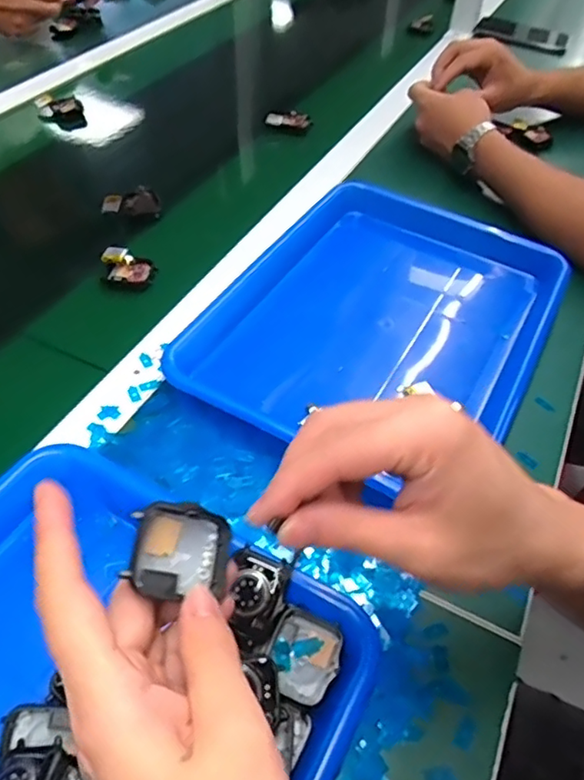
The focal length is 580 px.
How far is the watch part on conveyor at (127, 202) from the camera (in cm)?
60.8
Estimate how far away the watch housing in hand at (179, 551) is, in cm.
24.3
